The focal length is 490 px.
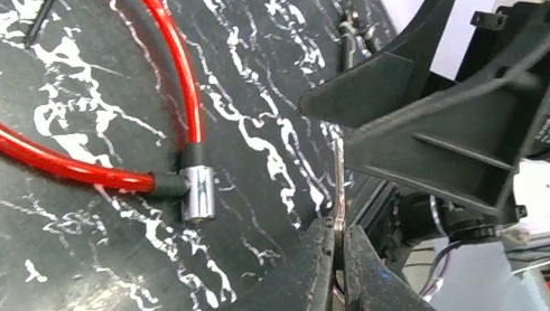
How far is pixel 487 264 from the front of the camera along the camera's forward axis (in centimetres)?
73.2

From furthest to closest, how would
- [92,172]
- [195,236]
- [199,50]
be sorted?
[199,50]
[195,236]
[92,172]

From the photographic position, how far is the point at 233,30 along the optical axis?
19.00 inches

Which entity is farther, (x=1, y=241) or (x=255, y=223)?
(x=255, y=223)

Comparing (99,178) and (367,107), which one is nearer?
(367,107)

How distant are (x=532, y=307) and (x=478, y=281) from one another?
8.50 inches

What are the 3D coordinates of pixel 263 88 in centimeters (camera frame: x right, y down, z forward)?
(-1.0, -6.6, 48.8)

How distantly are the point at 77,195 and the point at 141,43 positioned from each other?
13.7 cm

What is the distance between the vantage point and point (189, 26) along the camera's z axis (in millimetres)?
444

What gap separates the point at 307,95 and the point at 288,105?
21.2 centimetres

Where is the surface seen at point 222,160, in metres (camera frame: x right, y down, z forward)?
(-0.044, 0.005, 0.426)

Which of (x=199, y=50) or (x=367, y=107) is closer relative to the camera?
(x=367, y=107)

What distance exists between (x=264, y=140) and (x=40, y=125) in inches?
7.68

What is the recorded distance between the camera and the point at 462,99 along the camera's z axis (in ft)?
0.68

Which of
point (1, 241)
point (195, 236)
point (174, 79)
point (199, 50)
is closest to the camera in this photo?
point (1, 241)

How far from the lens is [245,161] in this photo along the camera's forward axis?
44.5 centimetres

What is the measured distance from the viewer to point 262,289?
92mm

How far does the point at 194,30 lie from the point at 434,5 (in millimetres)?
229

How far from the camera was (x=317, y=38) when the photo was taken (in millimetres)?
578

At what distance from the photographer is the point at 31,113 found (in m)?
0.33

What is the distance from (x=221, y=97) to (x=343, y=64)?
0.21 metres

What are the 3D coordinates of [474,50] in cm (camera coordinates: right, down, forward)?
(12.2, -6.4, 28.4)

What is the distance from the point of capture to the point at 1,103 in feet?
1.06
